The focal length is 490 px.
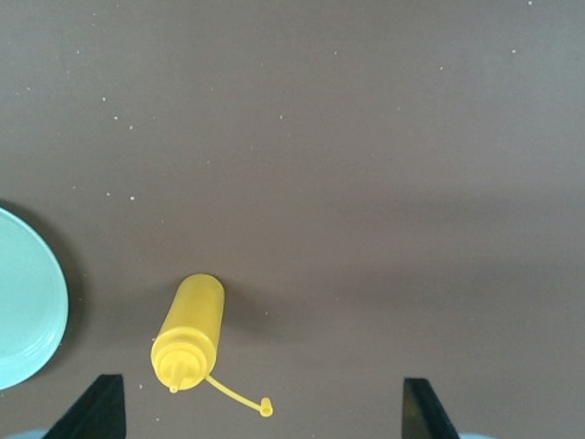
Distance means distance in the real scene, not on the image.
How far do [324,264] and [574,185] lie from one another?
0.884 feet

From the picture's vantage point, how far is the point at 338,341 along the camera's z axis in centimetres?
51.4

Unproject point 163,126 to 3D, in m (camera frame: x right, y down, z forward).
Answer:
(-0.121, -0.088, 0.459)

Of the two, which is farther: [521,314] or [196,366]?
[521,314]

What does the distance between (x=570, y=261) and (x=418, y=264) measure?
16.6 cm

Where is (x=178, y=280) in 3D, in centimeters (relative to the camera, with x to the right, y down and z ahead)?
(-11.4, 6.1, 49.3)

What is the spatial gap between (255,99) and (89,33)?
0.526ft

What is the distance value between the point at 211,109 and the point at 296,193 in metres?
0.114

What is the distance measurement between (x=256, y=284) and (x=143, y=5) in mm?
283

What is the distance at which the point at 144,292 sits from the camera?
0.494 meters

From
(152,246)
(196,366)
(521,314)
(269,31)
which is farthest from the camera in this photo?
(521,314)

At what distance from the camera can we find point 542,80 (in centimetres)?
46.7

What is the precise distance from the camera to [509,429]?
55.0 centimetres

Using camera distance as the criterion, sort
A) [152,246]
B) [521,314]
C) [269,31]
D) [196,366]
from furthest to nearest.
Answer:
[521,314]
[152,246]
[269,31]
[196,366]

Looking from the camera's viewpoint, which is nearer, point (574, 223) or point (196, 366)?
point (196, 366)

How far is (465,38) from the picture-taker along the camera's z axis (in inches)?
17.92

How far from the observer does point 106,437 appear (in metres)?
0.138

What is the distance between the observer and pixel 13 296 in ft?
1.581

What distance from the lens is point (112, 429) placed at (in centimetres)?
14.2

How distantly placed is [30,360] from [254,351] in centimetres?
22.1

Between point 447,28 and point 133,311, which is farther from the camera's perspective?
point 133,311

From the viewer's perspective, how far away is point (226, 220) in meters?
0.480

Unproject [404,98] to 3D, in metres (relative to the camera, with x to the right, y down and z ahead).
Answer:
(0.108, -0.117, 0.464)
